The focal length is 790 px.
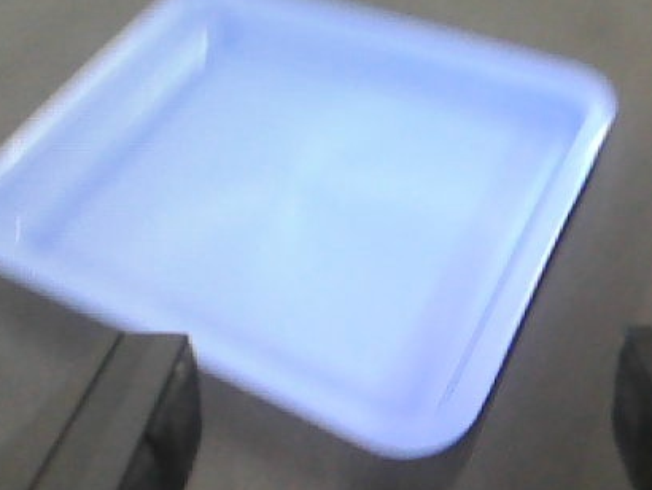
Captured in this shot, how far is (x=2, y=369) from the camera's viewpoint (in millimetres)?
440

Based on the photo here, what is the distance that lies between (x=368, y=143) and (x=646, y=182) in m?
0.169

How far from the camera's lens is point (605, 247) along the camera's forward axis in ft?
1.374

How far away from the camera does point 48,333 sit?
44.8 centimetres

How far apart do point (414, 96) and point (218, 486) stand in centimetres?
26.5

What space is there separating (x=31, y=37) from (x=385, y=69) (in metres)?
0.298

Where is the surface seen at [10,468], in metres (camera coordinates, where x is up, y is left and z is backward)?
(-0.023, 0.033, -0.090)

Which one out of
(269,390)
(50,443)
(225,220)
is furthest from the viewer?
(225,220)

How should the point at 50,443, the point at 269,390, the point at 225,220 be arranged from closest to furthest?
the point at 50,443 → the point at 269,390 → the point at 225,220

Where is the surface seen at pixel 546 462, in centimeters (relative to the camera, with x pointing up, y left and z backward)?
(-9.7, -9.9, -35.8)

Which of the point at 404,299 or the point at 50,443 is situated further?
the point at 404,299

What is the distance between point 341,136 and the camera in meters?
0.500

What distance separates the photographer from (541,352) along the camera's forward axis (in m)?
0.389

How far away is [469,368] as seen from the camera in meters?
0.360

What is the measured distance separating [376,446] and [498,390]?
70 millimetres

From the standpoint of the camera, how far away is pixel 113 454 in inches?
3.66

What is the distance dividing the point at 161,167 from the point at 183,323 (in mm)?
135

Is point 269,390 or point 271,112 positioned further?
point 271,112

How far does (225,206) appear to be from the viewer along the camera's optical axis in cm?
48.1

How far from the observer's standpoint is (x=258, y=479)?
1.237 feet

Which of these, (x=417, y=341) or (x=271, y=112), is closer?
(x=417, y=341)

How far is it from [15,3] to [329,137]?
0.331m

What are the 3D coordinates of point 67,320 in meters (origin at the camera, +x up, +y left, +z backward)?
(-0.040, 0.139, -0.449)
